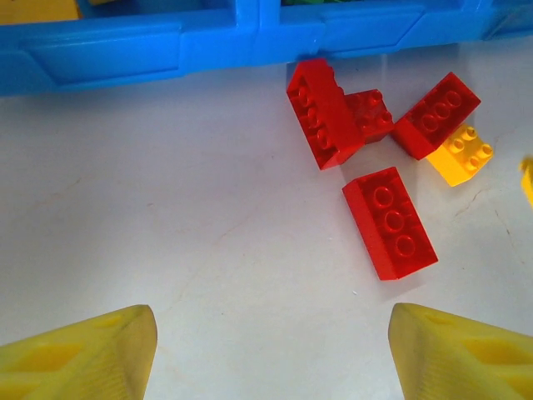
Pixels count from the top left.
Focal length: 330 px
Suppose a half-photo thumbnail must include the small yellow brick near [463, 154]. Which half, right or left, should it show?
right
Is it false that the red lego near [395, 237] sits left of the photo's centre?
yes
